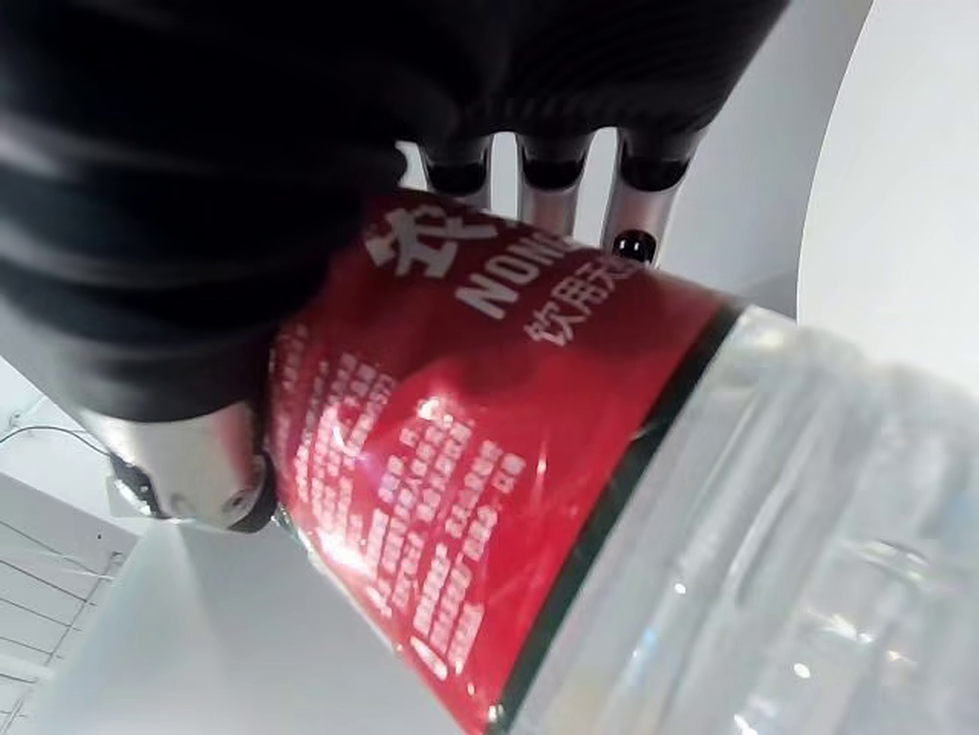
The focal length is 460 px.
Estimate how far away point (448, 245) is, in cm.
7.4
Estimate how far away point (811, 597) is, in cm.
5.2
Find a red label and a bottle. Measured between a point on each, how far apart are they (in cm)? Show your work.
Red label: pixel (470, 374), depth: about 6.2 cm
Bottle: pixel (627, 504), depth: about 5.6 cm
Offset across the image: about 2.5 cm
Depth offset = 6.2 - 5.6 = 0.6 cm
Total distance = sqrt(offset across the image^2 + depth offset^2) = sqrt(2.5^2 + 0.6^2) = 2.6 cm
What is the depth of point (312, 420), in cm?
6.9
